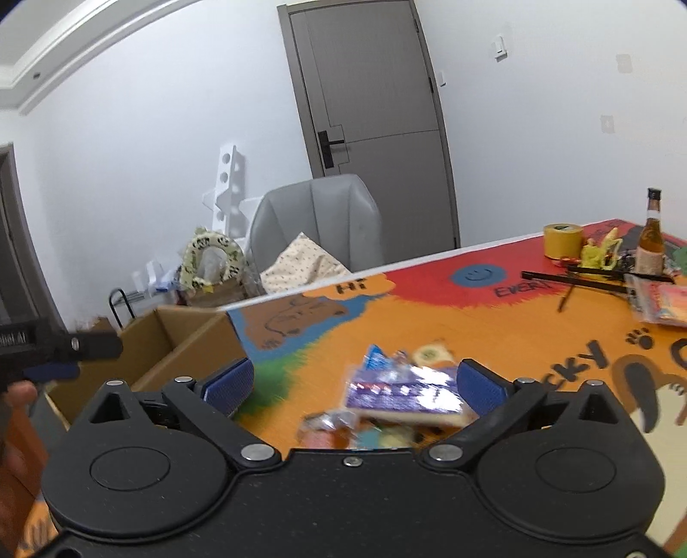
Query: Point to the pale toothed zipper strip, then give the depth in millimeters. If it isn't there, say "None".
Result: None
Query: Is a grey chair visible? Write 1 for yes and 0 for no.
Result: 1
